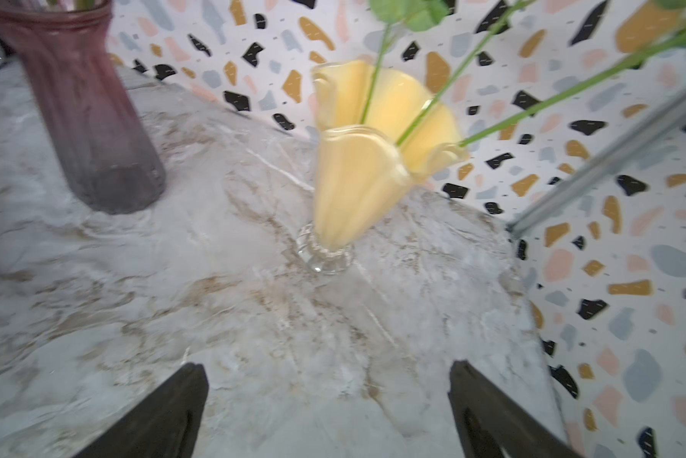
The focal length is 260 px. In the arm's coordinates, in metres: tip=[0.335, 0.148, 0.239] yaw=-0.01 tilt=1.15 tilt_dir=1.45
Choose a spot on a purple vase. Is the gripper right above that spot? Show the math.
Purple vase: pixel (108, 157)
Where the gripper would land: (275, 422)
Error right in the picture ≈ -0.218 m
Error up in the picture ≈ 0.211 m
Picture right, in the arm's axes = (cos(yaw), sin(yaw)) = (cos(-0.01), sin(-0.01)) = (1.000, -0.010)
Picture up, in the arm's axes = (-sin(yaw), cos(yaw)) = (0.010, 1.000)
Move = error right × picture right + error up × picture up = -0.218 × (1.000, -0.010) + 0.211 × (0.010, 1.000) = (-0.216, 0.213) m
New position = tip + move = (0.335, 0.148) + (-0.216, 0.213) = (0.119, 0.361) m
Distance to move = √((-0.216)² + 0.213²) = 0.303 m
Lined up (within 0.02 m)? 0.303 ≥ 0.02, so no
